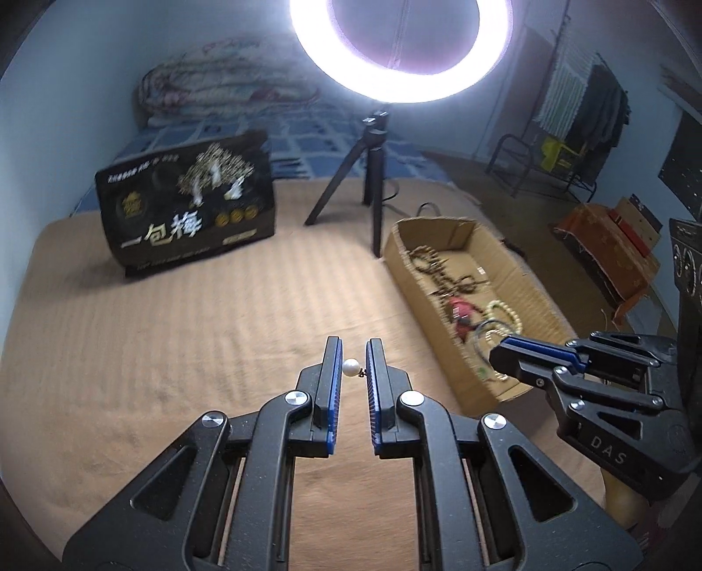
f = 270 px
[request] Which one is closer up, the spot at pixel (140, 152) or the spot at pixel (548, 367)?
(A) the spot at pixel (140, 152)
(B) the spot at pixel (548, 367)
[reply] B
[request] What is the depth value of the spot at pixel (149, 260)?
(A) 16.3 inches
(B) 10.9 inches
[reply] B
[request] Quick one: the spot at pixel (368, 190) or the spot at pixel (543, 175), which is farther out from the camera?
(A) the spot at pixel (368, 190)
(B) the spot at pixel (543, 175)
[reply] B
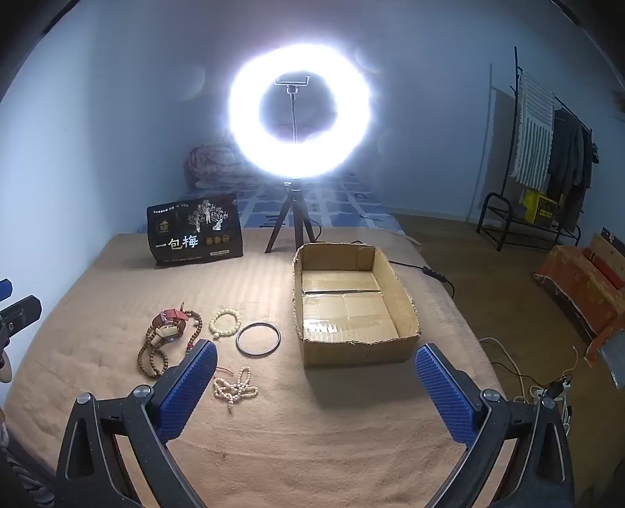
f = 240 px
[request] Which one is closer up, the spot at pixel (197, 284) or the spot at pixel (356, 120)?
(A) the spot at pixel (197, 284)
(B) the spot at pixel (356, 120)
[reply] B
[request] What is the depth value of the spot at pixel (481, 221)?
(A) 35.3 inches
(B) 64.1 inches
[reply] B
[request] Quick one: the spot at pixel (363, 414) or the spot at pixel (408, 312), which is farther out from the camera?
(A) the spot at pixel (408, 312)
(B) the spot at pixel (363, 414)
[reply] A
